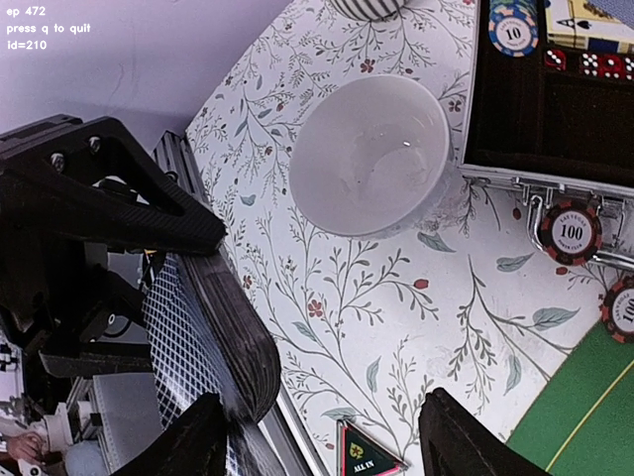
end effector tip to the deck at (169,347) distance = 5.5 cm
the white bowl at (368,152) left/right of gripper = right
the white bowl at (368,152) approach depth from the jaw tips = 19.0 cm
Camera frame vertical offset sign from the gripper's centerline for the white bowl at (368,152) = up
